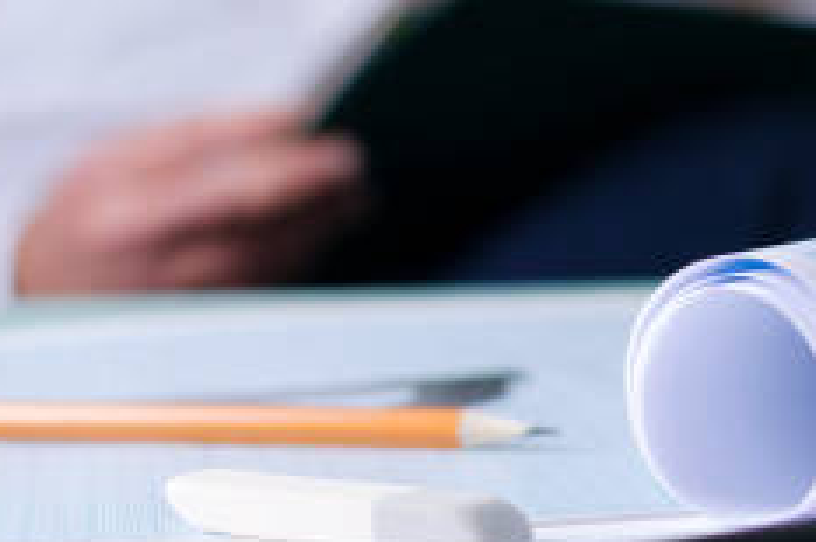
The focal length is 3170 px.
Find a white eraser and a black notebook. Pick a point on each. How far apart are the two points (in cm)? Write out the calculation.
White eraser: at (348, 512), depth ≈ 58.4 cm
Black notebook: at (597, 82), depth ≈ 104.5 cm
Difference in the image plane ≈ 8.2 cm
Depth difference = 104.5 − 58.4 = 46.1 cm
Distance = √(difference in the image plane² + depth difference²) = √(8.2² + 46.1²) = 46.8 cm
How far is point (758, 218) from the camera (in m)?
1.024
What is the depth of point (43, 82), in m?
1.495
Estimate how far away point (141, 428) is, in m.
0.676
